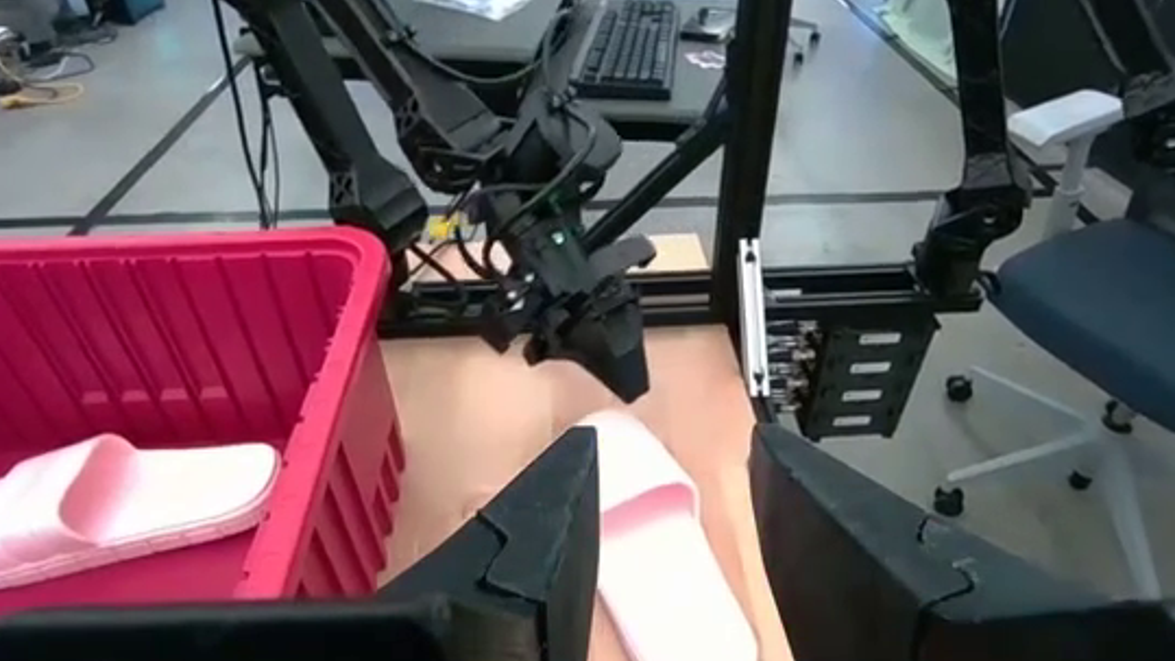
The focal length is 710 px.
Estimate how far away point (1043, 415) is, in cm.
178.3
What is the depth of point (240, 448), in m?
0.569
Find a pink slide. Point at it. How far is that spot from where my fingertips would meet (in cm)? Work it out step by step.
Where the fingertips would meet: at (674, 449), depth ≈ 11.0 cm
Pink slide: at (97, 505), depth ≈ 51.5 cm
Ahead = object depth - fingertip depth = 51.5 - 11.0 = 40.5 cm
Right of the fingertips ≈ -38.8 cm
Down from the fingertips ≈ 11.3 cm
Straight-line distance = √(ahead² + right² + down²) = √(40.5² + (-38.8)² + 11.3²) = 57.2 cm
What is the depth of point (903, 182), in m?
2.935
